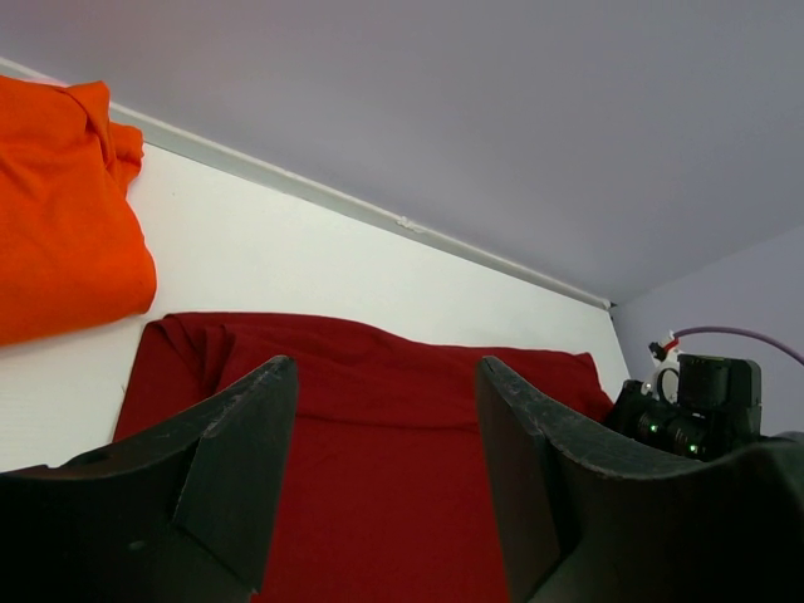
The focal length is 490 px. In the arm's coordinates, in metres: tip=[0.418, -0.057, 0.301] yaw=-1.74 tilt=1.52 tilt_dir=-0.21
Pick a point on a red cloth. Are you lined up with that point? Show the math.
Red cloth: at (386, 515)
Where the gripper would land if it went straight down: (147, 523)
Offset right in the picture ≈ 0.198 m
Offset up in the picture ≈ 0.032 m
Picture right, in the arm's axes = (cos(yaw), sin(yaw)) = (cos(-1.74), sin(-1.74)) = (-0.168, -0.986)
Picture up, in the arm's axes = (-sin(yaw), cos(yaw)) = (0.986, -0.168)
Move = offset right × picture right + offset up × picture up = 0.198 × (-0.168, -0.986) + 0.032 × (0.986, -0.168) = (-0.002, -0.201) m
Goal = tip + move = (0.418, -0.057) + (-0.002, -0.201) = (0.416, -0.258) m
Distance to move = √((-0.002)² + (-0.201)²) = 0.201 m
Lined up (within 0.02 m)? 0.201 ≥ 0.02, so no
